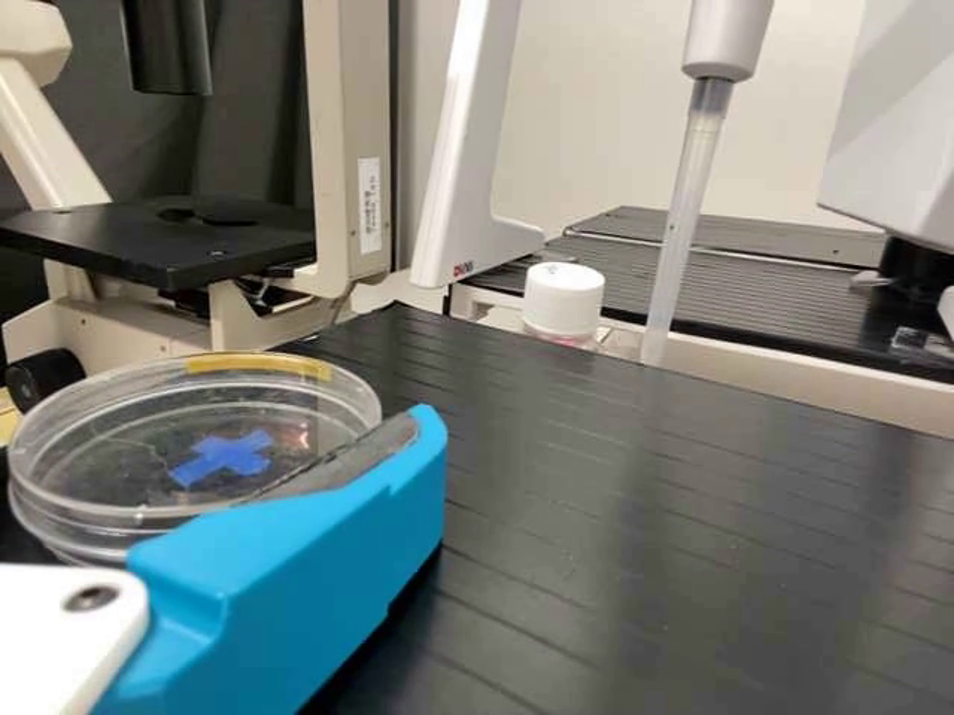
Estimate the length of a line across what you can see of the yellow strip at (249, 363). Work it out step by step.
Physical span ≈ 4.9 cm
Edges: (187, 360), (331, 369)
Apparent span = √((331 - 187)² + (369 - 360)²) = 144 px
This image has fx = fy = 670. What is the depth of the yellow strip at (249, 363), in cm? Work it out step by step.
Distance = focal length · physical span / apparent span = 670 · 4.9 / 144 = 22.8 cm
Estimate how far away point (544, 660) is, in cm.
13.1
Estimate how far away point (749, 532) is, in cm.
17.8
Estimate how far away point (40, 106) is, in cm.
58.1
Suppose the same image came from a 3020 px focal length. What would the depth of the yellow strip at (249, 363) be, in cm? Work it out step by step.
Distance = focal length · physical span / apparent span = 3020 · 4.9 / 144 = 102.8 cm
